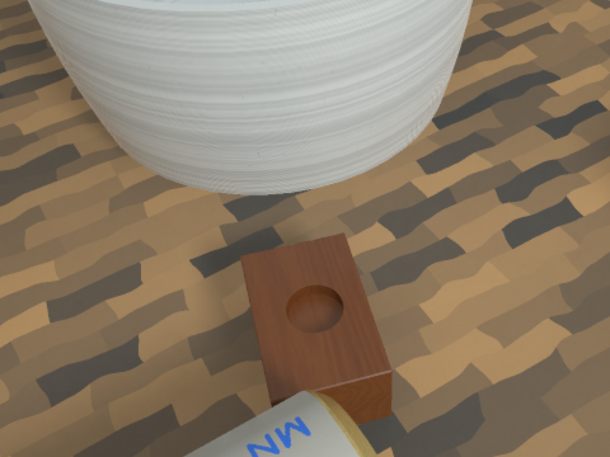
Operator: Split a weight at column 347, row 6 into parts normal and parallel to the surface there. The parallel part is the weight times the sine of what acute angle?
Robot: around 89 deg
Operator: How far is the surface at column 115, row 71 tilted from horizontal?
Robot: around 86 deg
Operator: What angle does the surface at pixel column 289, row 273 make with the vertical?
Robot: around 90 deg
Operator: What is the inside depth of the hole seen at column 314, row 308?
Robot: around 0.006 m
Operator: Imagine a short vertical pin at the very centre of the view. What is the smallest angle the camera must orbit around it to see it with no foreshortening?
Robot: around 49 deg
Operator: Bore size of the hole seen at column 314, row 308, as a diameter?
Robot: around 0.021 m
